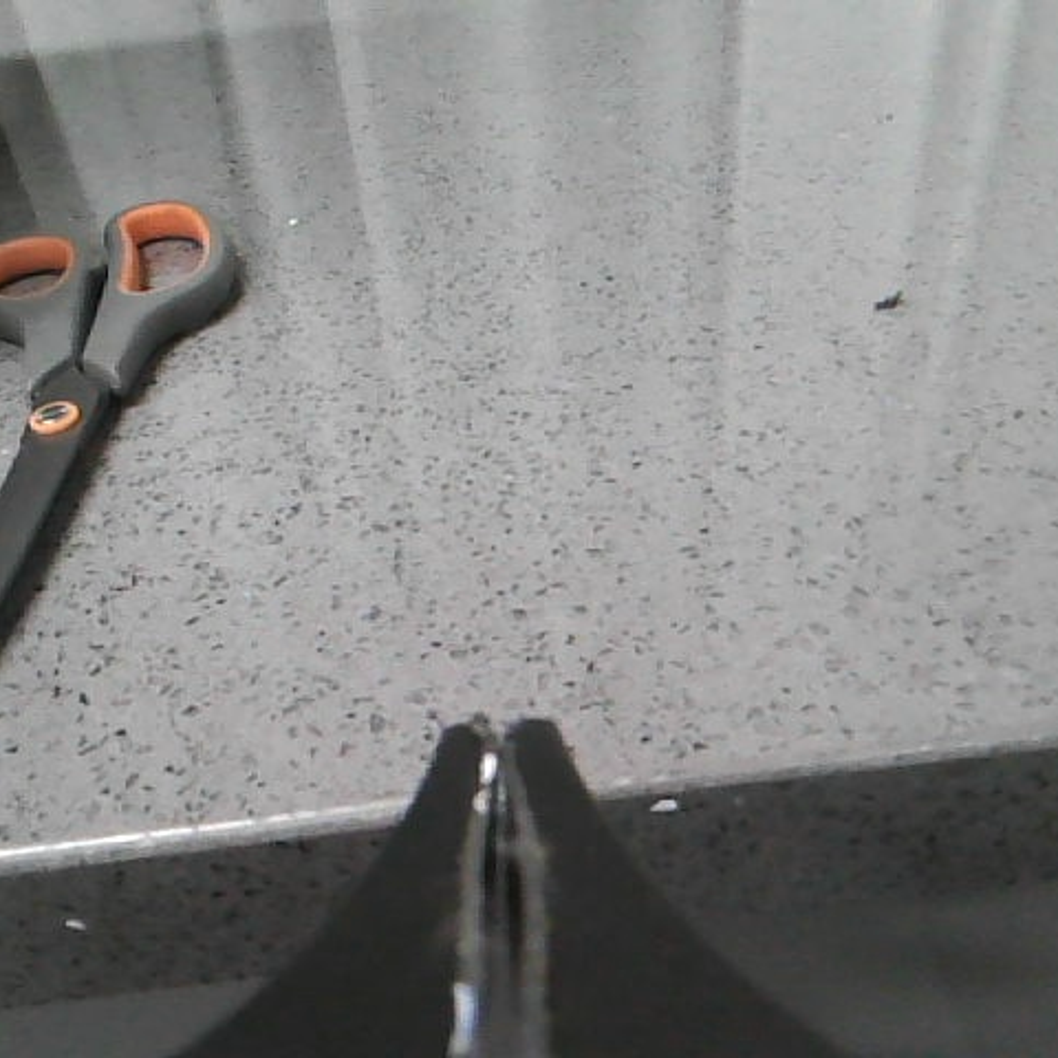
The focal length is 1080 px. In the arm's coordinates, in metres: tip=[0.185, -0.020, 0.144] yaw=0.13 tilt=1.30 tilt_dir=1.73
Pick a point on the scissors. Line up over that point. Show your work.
Scissors: pixel (80, 364)
Where the gripper would land: (539, 986)
Error right in the picture: about -0.103 m
Error up in the picture: about 0.162 m
Picture right, in the arm's axes = (cos(yaw), sin(yaw)) = (cos(0.13), sin(0.13)) = (0.992, 0.130)
Picture up, in the arm's axes = (-sin(yaw), cos(yaw)) = (-0.130, 0.992)
Move = error right * picture right + error up * picture up = -0.103 * (0.992, 0.130) + 0.162 * (-0.130, 0.992) = (-0.123, 0.147) m
New position = tip + move = (0.185, -0.020) + (-0.123, 0.147) = (0.062, 0.127) m
Distance to move = sqrt((-0.123)^2 + 0.147^2) = 0.192 m
Already lined up (within 0.02 m)? 0.192 >= 0.02, so no
